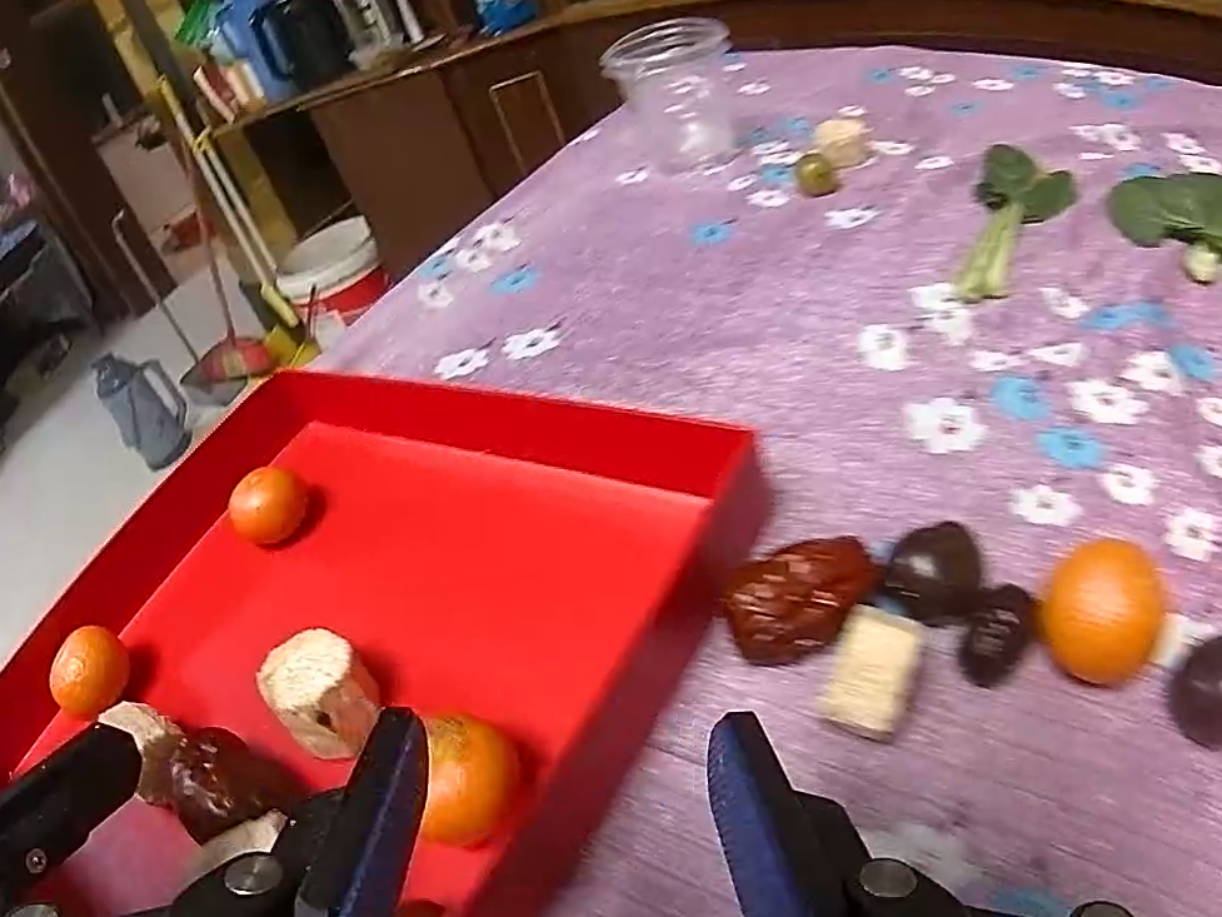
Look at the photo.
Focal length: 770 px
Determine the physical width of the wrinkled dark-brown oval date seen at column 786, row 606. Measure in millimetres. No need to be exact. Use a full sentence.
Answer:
The real width of the wrinkled dark-brown oval date seen at column 786, row 606 is roughly 27 mm.
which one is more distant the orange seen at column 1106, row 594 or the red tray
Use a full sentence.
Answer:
Measured from the camera, the farther of the orange seen at column 1106, row 594 and the red tray is the red tray.
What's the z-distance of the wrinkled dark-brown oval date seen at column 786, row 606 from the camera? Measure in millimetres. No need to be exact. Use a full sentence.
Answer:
Relative to the camera, the wrinkled dark-brown oval date seen at column 786, row 606 sits at a depth of 185 mm.
